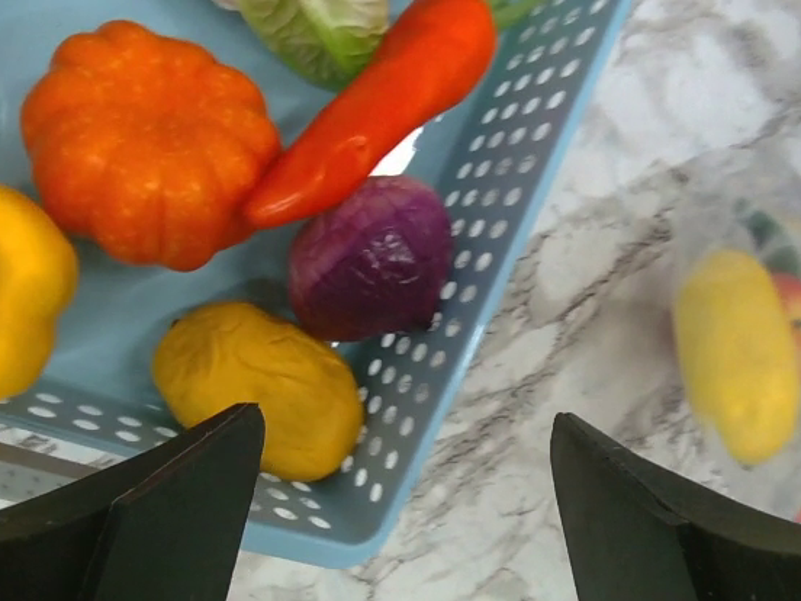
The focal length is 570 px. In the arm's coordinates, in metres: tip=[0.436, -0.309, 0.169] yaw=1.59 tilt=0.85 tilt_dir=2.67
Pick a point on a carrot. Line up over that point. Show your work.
Carrot: at (433, 57)
Where the gripper would land: (307, 374)
Gap right in the picture ≈ 0.049 m
Gap up in the picture ≈ 0.121 m
Picture right, in the arm's axes = (cos(yaw), sin(yaw)) = (cos(1.59), sin(1.59)) = (-0.019, 1.000)
Picture up, in the arm's axes = (-sin(yaw), cos(yaw)) = (-1.000, -0.019)
Move = gap right × picture right + gap up × picture up = 0.049 × (-0.019, 1.000) + 0.121 × (-1.000, -0.019) = (-0.122, 0.047) m
New position = tip + move = (0.436, -0.309) + (-0.122, 0.047) = (0.314, -0.262) m
Distance to move = √((-0.122)² + 0.047²) = 0.131 m
Lined up before moving (within 0.02 m)? 0.131 ≥ 0.02, so no
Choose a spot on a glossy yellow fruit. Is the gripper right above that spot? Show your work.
Glossy yellow fruit: at (229, 354)
Where the gripper would land: (307, 374)
Gap right in the picture ≈ -0.029 m
Gap up in the picture ≈ 0.009 m
Picture right, in the arm's axes = (cos(yaw), sin(yaw)) = (cos(1.59), sin(1.59)) = (-0.019, 1.000)
Picture up, in the arm's axes = (-sin(yaw), cos(yaw)) = (-1.000, -0.019)
Move = gap right × picture right + gap up × picture up = -0.029 × (-0.019, 1.000) + 0.009 × (-1.000, -0.019) = (-0.008, -0.029) m
New position = tip + move = (0.436, -0.309) + (-0.008, -0.029) = (0.428, -0.338) m
Distance to move = √((-0.008)² + (-0.029)²) = 0.030 m
Lined up (within 0.02 m)? 0.030 ≥ 0.02, so no
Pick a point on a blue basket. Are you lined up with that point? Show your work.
Blue basket: at (491, 153)
Where the gripper would land: (307, 374)
Gap right in the picture ≈ 0.092 m
Gap up in the picture ≈ 0.092 m
Picture right, in the arm's axes = (cos(yaw), sin(yaw)) = (cos(1.59), sin(1.59)) = (-0.019, 1.000)
Picture up, in the arm's axes = (-sin(yaw), cos(yaw)) = (-1.000, -0.019)
Move = gap right × picture right + gap up × picture up = 0.092 × (-0.019, 1.000) + 0.092 × (-1.000, -0.019) = (-0.094, 0.090) m
New position = tip + move = (0.436, -0.309) + (-0.094, 0.090) = (0.342, -0.219) m
Distance to move = √((-0.094)² + 0.090²) = 0.130 m
Lined up (within 0.02 m)? 0.130 ≥ 0.02, so no
